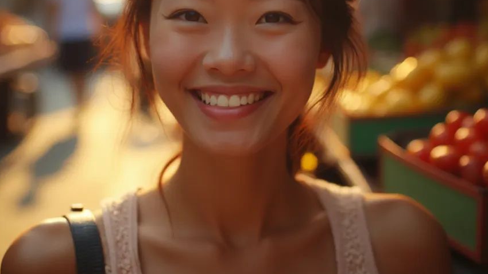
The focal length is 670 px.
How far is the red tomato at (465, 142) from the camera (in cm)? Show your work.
Edge pixels: (476, 130), (457, 149)
Real size ~ 8.8 cm
Size in the image = sqrt((476 - 457)**2 + (149 - 130)**2) = 27 px
Depth = focal length * real size / size in the image = 670 * 8.8 / 27 = 218.4 cm
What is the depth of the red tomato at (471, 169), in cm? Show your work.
Edge pixels: (471, 155), (471, 183)
Real size ~ 8.6 cm
Size in the image = 183 - 155 = 28 px
Depth = focal length * real size / size in the image = 670 * 8.6 / 28 = 205.8 cm
